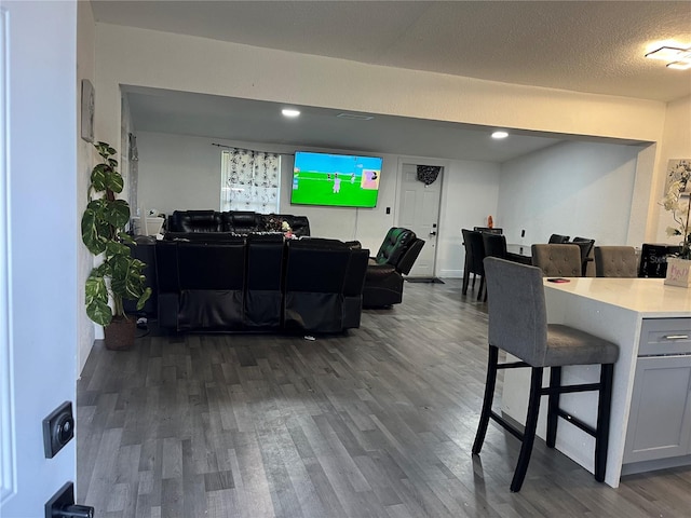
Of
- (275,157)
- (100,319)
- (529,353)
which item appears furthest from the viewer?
(275,157)

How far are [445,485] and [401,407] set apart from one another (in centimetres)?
87

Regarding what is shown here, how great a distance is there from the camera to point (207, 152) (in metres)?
7.75

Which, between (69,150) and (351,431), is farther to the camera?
(351,431)

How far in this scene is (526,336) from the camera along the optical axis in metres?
2.24

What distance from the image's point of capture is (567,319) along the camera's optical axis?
269 centimetres

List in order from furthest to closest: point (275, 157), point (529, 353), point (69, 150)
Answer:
1. point (275, 157)
2. point (529, 353)
3. point (69, 150)

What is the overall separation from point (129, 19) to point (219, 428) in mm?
3133

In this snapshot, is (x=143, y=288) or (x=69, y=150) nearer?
(x=69, y=150)

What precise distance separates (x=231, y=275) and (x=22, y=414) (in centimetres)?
371

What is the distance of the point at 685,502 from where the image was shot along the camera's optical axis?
226cm

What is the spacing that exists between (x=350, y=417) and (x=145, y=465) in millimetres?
1177

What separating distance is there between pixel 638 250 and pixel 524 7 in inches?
142

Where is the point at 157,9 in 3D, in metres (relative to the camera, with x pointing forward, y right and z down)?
(3.54, -1.37, -1.81)

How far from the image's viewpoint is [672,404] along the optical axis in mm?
2396

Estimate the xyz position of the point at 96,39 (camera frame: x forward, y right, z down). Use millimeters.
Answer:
(3836, -1955, -1726)

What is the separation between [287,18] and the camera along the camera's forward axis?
3.60 meters

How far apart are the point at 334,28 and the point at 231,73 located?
99cm

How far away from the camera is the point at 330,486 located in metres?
2.25

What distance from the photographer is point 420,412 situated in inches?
122

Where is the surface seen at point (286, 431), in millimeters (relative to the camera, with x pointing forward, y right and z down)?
(2748, -331, 969)

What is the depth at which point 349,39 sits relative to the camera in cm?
394

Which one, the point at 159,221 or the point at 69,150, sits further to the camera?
the point at 159,221
